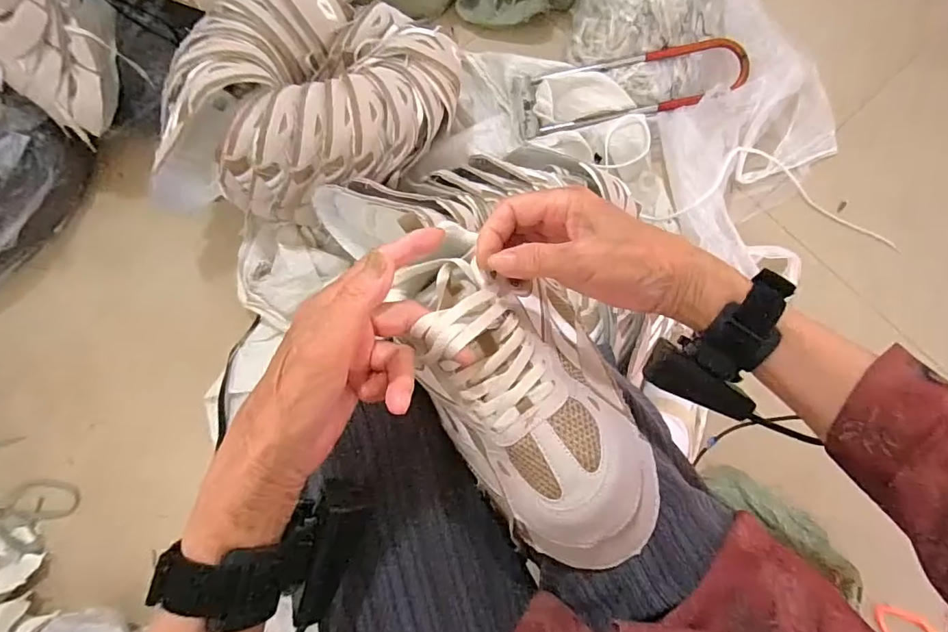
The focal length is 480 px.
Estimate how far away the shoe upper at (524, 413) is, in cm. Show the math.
Endpoints: (445, 257), (620, 564)
Real size ≈ 24.3 cm
Size in pixels = √((620 - 445)² + (564 - 257)²) = 353 px
Distance from the camera = focal length · real size / size in pixels = 480 · 24.3 / 353 = 33.0 cm
